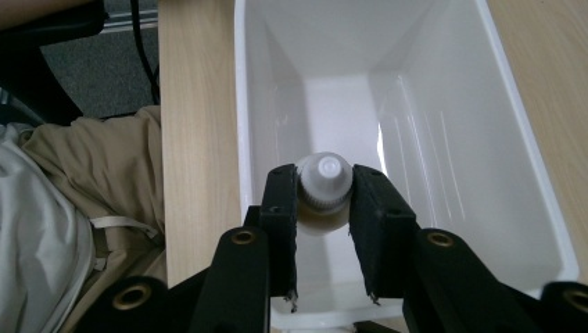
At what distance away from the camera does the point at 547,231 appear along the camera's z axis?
169 mm

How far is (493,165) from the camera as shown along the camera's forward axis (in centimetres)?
21.3

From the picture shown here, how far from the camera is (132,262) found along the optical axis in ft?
1.29

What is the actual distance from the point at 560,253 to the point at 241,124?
0.19m

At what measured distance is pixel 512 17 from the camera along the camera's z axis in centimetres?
36.5

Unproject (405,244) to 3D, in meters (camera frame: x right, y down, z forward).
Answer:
(0.028, 0.019, 0.075)

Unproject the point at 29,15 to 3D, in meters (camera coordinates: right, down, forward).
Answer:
(-0.309, -0.176, 0.351)

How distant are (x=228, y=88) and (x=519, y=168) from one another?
0.28 meters

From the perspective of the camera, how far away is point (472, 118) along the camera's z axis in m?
0.23

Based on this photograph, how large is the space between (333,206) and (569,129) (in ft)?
1.19

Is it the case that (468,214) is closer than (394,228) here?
No

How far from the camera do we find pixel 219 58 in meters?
0.36

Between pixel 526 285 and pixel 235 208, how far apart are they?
0.23 meters

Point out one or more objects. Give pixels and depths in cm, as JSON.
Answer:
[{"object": "small white bottle", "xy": [323, 182], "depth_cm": 9.5}, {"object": "open white bin", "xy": [526, 160], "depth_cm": 18.0}]

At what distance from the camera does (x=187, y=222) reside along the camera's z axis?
0.986ft

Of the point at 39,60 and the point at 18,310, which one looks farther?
the point at 39,60

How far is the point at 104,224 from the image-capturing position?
1.210 ft

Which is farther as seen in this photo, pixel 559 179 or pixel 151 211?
pixel 151 211
